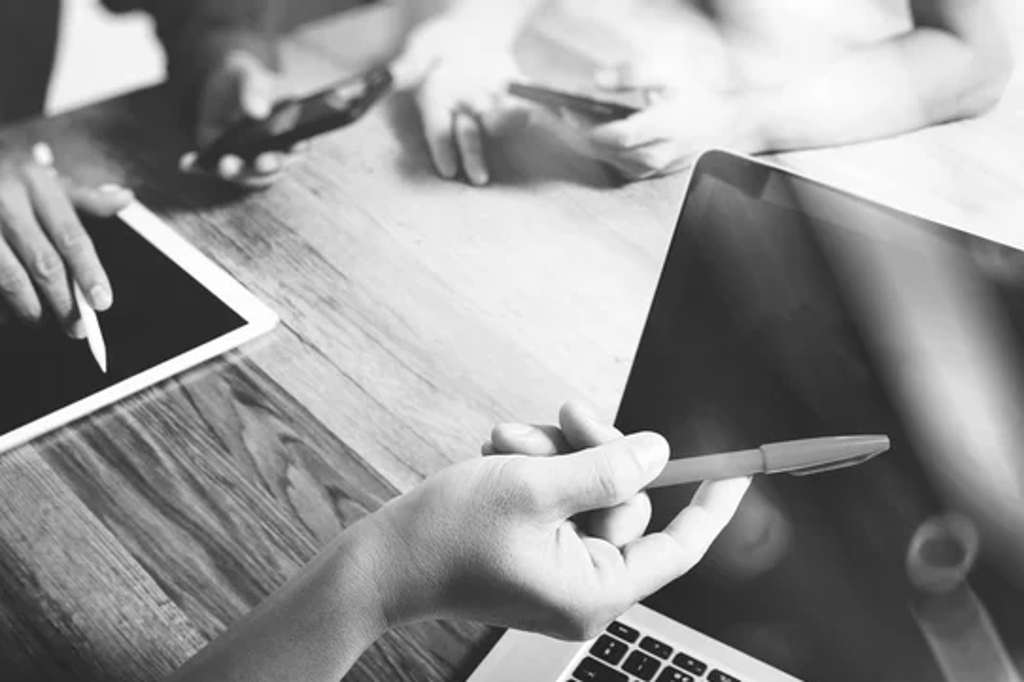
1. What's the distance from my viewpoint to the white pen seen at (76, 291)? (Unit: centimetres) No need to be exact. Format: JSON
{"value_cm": 81}
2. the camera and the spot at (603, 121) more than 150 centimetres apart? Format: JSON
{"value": false}
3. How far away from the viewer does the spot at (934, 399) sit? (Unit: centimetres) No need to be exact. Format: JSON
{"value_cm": 63}
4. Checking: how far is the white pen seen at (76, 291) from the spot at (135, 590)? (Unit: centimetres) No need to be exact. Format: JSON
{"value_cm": 20}
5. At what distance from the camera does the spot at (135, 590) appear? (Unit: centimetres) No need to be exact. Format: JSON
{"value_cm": 70}
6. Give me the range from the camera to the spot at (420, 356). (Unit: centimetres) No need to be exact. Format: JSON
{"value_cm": 80}
